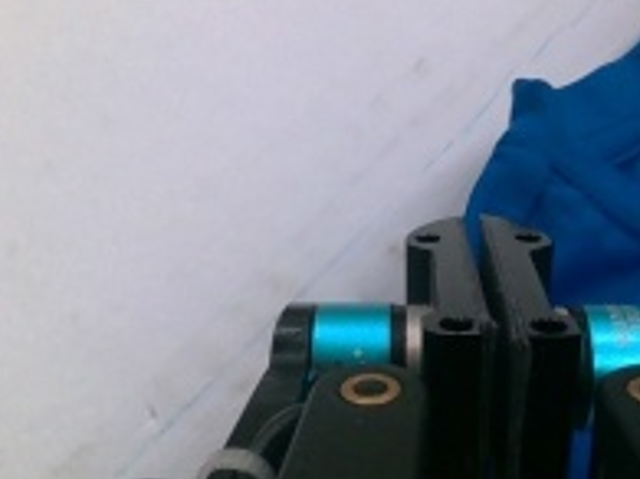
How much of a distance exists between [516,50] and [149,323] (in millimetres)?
118

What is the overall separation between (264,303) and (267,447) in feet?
0.262

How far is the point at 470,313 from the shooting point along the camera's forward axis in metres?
0.087

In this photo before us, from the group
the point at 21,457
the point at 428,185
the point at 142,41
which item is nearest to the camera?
the point at 21,457

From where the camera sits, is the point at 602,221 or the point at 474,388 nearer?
the point at 474,388

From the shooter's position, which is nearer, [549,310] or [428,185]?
[549,310]

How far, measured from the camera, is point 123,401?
0.485 ft

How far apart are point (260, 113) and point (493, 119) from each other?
0.059 m

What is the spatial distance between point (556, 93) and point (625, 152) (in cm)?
2.3

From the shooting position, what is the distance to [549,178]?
0.507 feet

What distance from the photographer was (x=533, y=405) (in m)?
0.080

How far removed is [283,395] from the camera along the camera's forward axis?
85mm

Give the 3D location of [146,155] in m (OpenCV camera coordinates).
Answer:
(-0.041, -0.020, 0.179)

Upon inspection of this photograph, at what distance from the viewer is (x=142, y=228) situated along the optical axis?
169 millimetres

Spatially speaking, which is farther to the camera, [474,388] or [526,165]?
[526,165]

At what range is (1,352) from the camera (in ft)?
0.510

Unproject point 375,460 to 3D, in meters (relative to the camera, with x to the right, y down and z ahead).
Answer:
(0.005, 0.020, 0.064)

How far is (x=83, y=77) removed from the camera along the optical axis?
19.4 cm

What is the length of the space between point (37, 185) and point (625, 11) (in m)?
0.162

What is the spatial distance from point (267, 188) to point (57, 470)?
0.245 ft

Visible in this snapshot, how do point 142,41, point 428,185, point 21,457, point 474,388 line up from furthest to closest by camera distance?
point 142,41, point 428,185, point 21,457, point 474,388

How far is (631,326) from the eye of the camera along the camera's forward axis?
0.084 m

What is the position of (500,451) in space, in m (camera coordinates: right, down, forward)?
(0.023, 0.027, 0.087)
